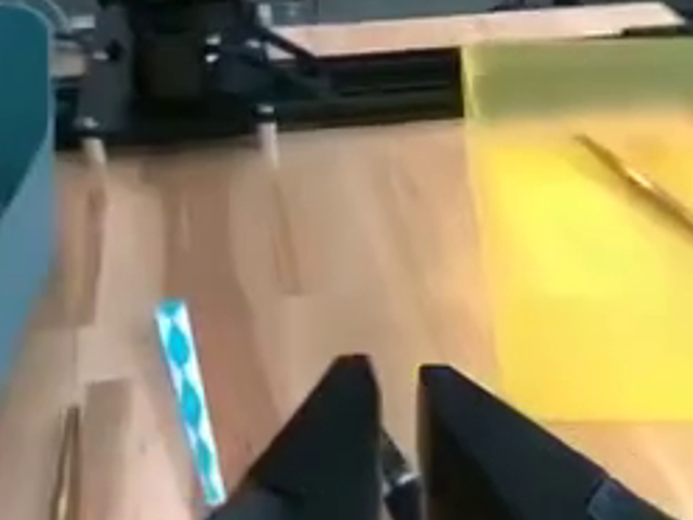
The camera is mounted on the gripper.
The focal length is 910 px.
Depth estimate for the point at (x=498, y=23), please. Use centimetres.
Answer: 72.7
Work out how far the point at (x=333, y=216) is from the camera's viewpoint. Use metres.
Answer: 0.499
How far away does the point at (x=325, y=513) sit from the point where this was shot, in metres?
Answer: 0.068
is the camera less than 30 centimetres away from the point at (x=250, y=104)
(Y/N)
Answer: N
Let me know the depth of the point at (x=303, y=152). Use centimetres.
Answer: 55.8
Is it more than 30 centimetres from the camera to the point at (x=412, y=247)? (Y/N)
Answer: Y
